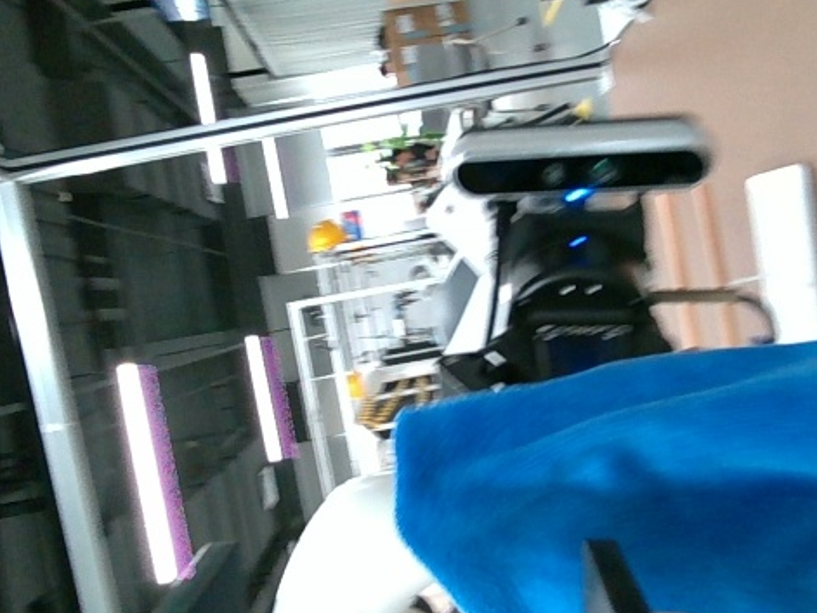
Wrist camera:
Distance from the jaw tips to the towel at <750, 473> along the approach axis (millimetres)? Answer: About 8 mm, forward only.
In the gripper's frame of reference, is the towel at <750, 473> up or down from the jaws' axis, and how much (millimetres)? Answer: I'd say 19 mm up.
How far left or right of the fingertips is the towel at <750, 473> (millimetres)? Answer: Estimate: 86 mm right.
